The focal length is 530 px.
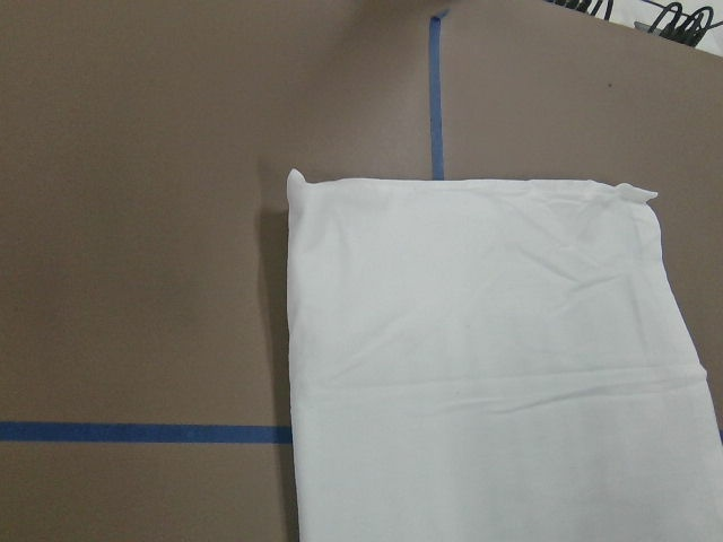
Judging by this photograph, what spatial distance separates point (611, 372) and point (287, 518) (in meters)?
0.242

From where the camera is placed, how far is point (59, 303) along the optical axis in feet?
0.885

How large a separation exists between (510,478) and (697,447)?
0.160 meters

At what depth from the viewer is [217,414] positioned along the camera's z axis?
0.924 feet

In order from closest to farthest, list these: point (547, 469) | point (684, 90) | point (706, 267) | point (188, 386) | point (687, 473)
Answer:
point (188, 386) < point (547, 469) < point (687, 473) < point (706, 267) < point (684, 90)

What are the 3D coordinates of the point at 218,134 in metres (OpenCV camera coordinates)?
(-0.087, -0.085, 0.320)

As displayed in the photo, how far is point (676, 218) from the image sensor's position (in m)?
0.433

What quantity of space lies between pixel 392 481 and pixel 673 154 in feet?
1.204

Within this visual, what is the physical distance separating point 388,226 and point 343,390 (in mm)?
108

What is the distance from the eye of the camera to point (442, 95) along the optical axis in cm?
38.3

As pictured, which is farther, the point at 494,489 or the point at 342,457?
the point at 494,489

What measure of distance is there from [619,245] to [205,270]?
0.306 m

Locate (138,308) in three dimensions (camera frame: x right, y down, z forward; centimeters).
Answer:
(-12.0, 1.9, 28.2)

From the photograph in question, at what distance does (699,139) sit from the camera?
466 mm

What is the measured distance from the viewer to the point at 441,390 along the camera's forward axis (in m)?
0.326

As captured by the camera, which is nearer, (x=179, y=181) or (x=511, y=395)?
(x=179, y=181)

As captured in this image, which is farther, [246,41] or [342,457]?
[246,41]

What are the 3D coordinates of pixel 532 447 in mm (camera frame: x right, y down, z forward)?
(109, 111, 335)

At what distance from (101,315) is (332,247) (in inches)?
5.28

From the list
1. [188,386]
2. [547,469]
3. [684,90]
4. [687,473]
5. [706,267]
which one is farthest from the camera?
[684,90]

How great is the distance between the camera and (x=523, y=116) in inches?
15.92

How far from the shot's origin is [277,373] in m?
0.297

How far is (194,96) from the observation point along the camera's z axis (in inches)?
12.62
